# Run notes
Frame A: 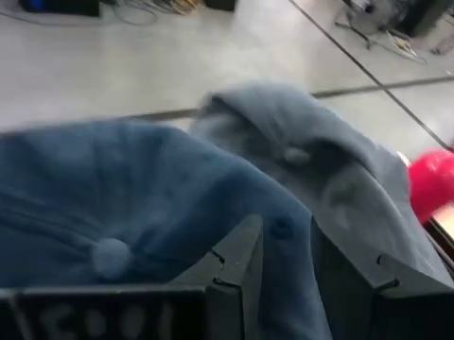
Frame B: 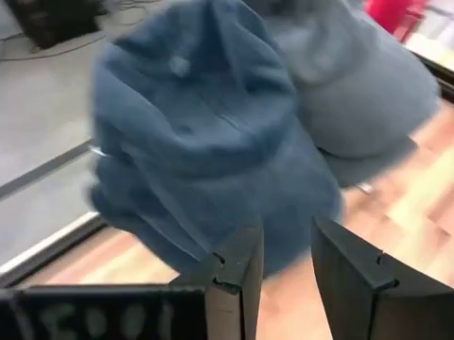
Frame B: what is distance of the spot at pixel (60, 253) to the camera About 48.4 cm.
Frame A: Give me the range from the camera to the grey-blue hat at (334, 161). About 17.6 cm from the camera.
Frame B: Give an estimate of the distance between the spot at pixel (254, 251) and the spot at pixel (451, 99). Close to 84.1 cm.
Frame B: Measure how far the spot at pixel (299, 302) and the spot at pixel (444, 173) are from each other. Roughly 40.9 cm.
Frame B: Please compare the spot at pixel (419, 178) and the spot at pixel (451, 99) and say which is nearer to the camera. Pretty sure it's the spot at pixel (419, 178).
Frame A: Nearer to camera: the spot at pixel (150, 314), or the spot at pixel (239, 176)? The spot at pixel (150, 314), by the look of it.
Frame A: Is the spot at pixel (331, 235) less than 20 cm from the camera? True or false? True
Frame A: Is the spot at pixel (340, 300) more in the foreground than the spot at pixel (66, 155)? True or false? True
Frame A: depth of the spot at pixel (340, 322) Maybe 7.4 cm.
